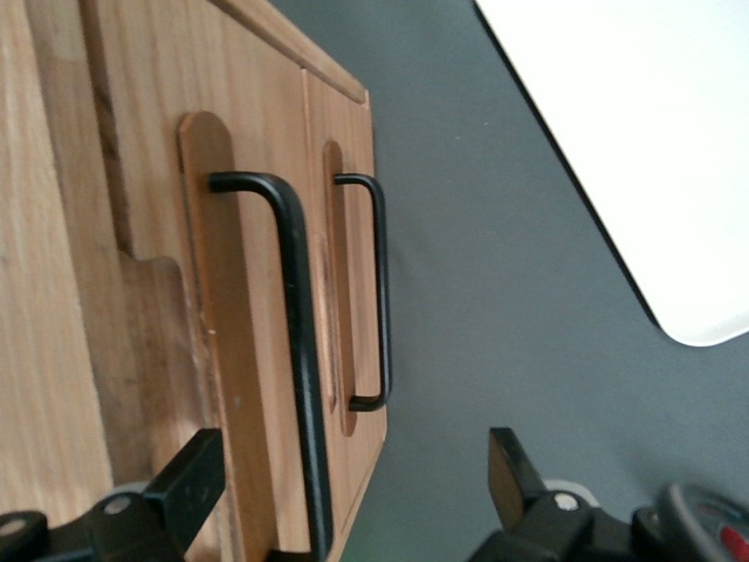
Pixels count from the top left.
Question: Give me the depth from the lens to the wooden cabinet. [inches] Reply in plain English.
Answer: 4.9in, roughly.

